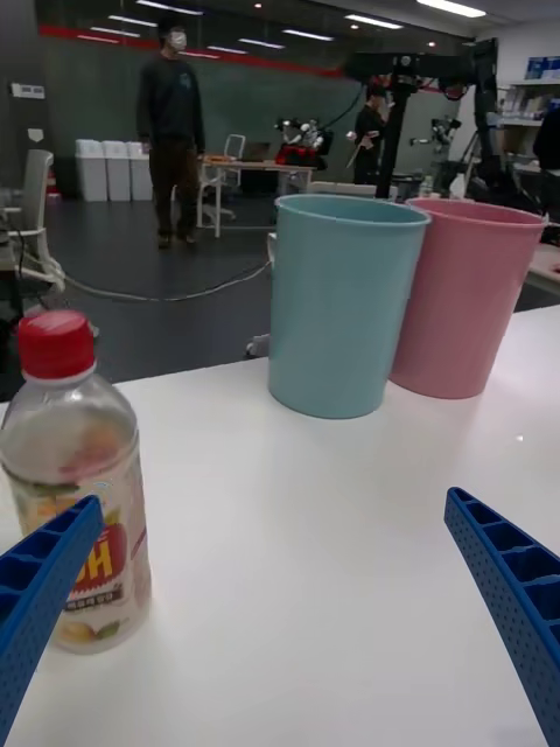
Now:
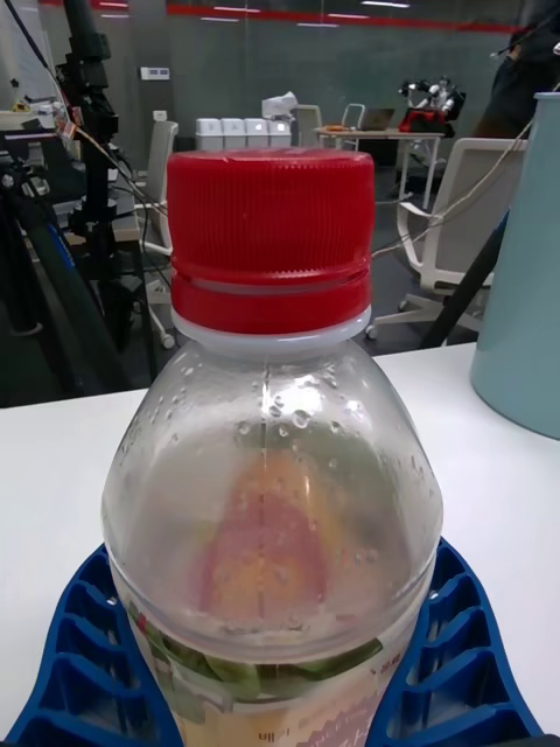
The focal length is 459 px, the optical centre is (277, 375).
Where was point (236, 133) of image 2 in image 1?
[118, 156]
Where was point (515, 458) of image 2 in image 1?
[280, 430]
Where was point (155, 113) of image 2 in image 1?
[30, 131]
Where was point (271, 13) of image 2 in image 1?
[150, 40]
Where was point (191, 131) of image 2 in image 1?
[71, 151]
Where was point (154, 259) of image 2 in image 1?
[32, 285]
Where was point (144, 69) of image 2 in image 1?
[15, 85]
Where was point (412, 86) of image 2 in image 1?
[286, 123]
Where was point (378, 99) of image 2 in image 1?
[258, 131]
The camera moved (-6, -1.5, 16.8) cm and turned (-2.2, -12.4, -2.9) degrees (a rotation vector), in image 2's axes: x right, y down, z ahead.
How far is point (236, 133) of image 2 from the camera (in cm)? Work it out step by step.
Same point in image 1: (118, 156)
Lens distortion: small
Corrected for the turn = (118, 156) rotated by (2.2, 12.4, 2.9) degrees = (232, 140)
Parallax in y = 140 - 133 = 7 px, too small to triangulate
Depth ~ 582.1 cm
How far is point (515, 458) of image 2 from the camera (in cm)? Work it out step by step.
Same point in image 1: (280, 430)
Lens distortion: small
Corrected for the turn = (280, 430) rotated by (2.2, 12.4, 2.9) degrees = (378, 416)
Parallax in x = 378 - 515 = -137 px
Pixels from centre = 378 - 277 = 101 px
Depth = (focal length * move right - pixels from centre * move ahead) / parallax = (459 * (-6) - 101 * 16.8) / (-137) = (-2754 - 1696.8) / (-137) = -4450.8 / (-137) = 32.5 cm
